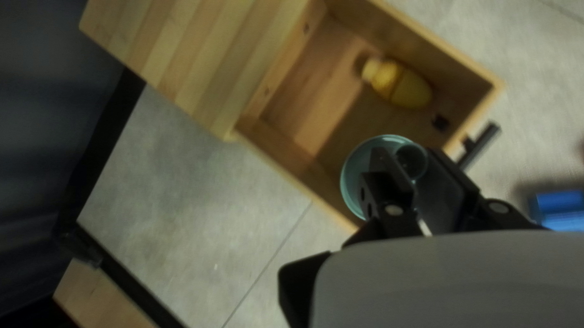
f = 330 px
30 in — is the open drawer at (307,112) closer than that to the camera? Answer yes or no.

yes

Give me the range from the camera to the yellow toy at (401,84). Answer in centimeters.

36 cm from the camera.

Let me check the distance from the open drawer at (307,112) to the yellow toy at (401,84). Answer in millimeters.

Around 116 mm.

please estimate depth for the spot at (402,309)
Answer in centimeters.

Maybe 7 cm.

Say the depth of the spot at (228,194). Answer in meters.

The camera is 0.46 m from the spot at (228,194).

